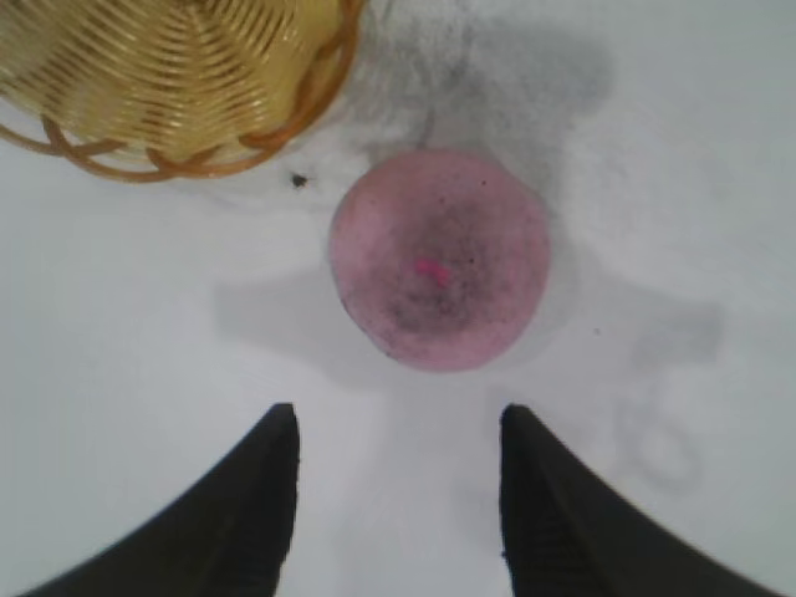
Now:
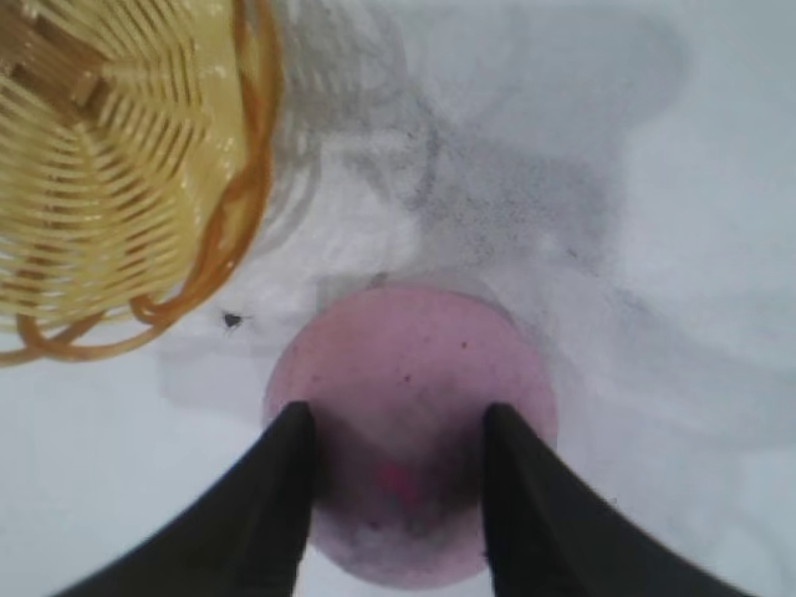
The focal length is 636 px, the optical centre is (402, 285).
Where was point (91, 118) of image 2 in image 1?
[200, 3]
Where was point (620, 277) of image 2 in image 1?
[606, 147]
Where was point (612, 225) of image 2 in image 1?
[602, 105]
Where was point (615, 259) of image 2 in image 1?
[603, 132]
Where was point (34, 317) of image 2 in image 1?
[161, 151]
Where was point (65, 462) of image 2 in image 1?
[141, 310]
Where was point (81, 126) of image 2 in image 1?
[192, 7]
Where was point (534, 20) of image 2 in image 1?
out of view
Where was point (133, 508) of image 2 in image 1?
[197, 351]
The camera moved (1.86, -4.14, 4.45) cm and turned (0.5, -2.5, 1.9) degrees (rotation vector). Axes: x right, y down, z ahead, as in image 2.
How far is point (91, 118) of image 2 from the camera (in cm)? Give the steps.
In image 1: (200, 3)
Lens distortion: small
Corrected for the turn = (200, 3) rotated by (-0.5, 2.5, -1.9) degrees = (222, 20)
Parallax in x = 222 - 91 = 131 px
Pixels from centre = 222 - 402 = -180 px
Depth = (focal length · move right - pixels from centre · move ahead) / parallax = (636 · 1.86 - (-180) · 4.45) / 131 = (1182.96 - (-801)) / 131 = 1983.96 / 131 = 15.1 cm
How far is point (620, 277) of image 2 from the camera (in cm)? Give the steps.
In image 1: (606, 147)
Lens distortion: small
Corrected for the turn = (606, 147) rotated by (-0.5, 2.5, -1.9) degrees = (632, 144)
Parallax in y = 144 - 277 = -133 px
Pixels from centre = 144 - 285 = -141 px
Depth = (focal length · move down - pixels from centre · move ahead) / parallax = (636 · (-4.14) - (-141) · 4.45) / (-133) = (-2633.04 - (-627.45)) / (-133) = -2005.59 / (-133) = 15.1 cm
